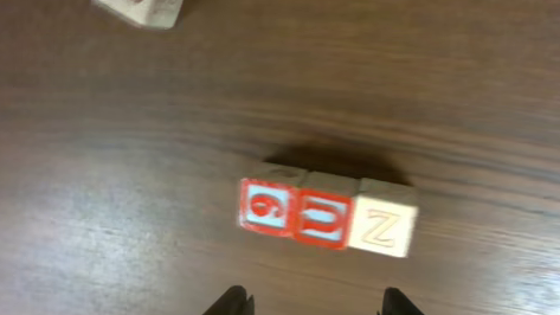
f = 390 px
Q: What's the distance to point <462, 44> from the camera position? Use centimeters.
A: about 18.5 cm
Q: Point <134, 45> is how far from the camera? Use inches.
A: about 9.2 in
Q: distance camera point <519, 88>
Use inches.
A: about 7.2 in
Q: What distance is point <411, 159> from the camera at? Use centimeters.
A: about 20.5 cm
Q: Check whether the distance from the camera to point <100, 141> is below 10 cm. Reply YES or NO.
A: NO
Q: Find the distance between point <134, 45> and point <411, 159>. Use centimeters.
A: about 17.3 cm
